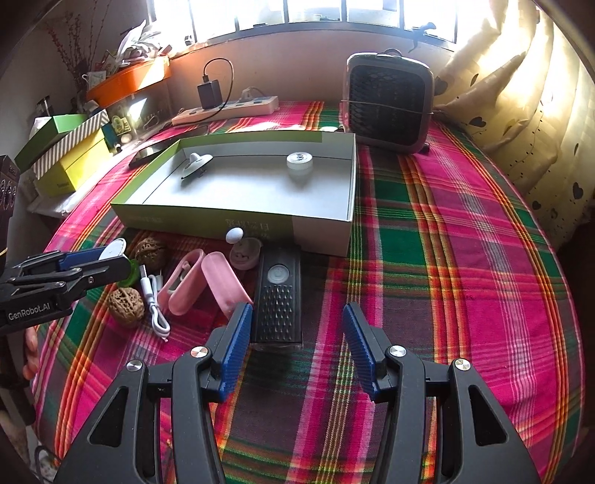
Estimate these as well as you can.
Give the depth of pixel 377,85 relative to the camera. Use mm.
210 mm
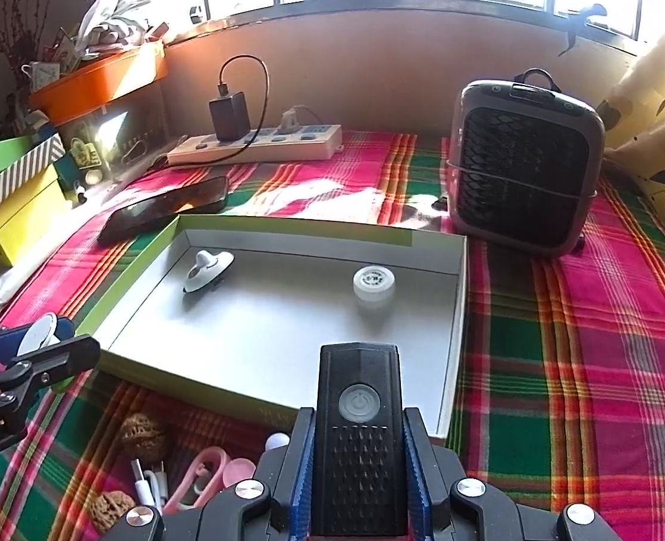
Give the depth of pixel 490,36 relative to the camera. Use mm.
408 mm
